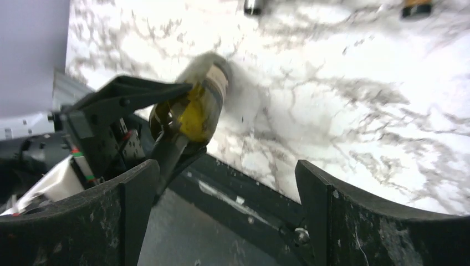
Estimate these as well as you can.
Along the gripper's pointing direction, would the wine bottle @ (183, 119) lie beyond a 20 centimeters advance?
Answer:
no
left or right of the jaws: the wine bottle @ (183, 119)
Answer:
left
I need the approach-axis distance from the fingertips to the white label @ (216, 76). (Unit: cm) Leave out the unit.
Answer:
18.8
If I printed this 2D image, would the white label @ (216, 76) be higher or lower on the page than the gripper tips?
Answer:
higher
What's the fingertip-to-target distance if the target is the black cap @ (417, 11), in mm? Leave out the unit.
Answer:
271
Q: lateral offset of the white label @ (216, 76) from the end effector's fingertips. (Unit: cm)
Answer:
2.1 to the left
